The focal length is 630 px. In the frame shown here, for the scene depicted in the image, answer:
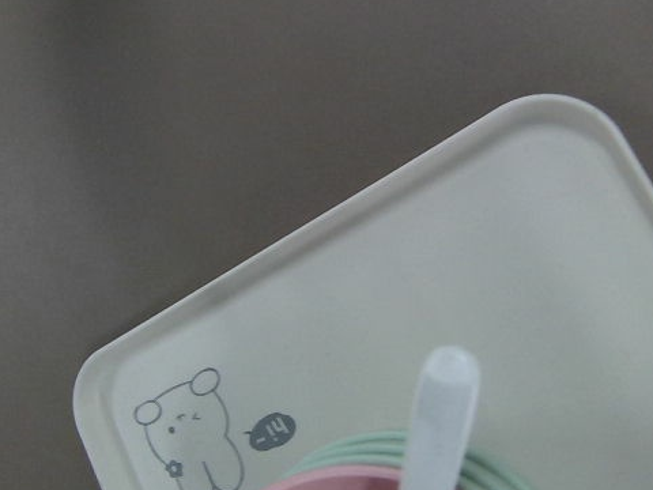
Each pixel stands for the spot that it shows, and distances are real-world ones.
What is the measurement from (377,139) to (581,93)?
9.0cm

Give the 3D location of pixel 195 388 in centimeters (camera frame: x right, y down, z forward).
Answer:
(-6.9, 7.6, 33.3)

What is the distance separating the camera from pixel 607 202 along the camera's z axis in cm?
25.7

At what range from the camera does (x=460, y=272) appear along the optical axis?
280 mm

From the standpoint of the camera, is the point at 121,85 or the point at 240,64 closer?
the point at 240,64

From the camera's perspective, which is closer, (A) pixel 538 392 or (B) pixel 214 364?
(A) pixel 538 392

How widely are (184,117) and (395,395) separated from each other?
0.591 ft

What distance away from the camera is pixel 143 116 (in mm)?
345

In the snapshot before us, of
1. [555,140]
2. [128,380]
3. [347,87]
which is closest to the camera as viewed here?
[555,140]

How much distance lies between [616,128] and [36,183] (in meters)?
0.315

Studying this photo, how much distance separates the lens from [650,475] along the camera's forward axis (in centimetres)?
25.2

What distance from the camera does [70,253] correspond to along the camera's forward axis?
1.201ft

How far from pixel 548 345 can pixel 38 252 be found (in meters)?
0.290

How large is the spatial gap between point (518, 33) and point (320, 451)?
21.3 centimetres

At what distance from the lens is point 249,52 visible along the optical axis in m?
0.320

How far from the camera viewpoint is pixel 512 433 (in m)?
0.272

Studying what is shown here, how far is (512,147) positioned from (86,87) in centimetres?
24.0

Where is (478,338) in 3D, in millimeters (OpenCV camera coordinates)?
(67, 41, 278)

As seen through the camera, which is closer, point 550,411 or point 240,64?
point 550,411

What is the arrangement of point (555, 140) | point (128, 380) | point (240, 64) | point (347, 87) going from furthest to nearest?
point (128, 380)
point (240, 64)
point (347, 87)
point (555, 140)

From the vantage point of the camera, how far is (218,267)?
1.076ft

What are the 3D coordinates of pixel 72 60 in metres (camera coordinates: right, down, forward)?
(-0.147, -0.107, 0.364)

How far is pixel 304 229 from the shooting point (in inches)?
11.91
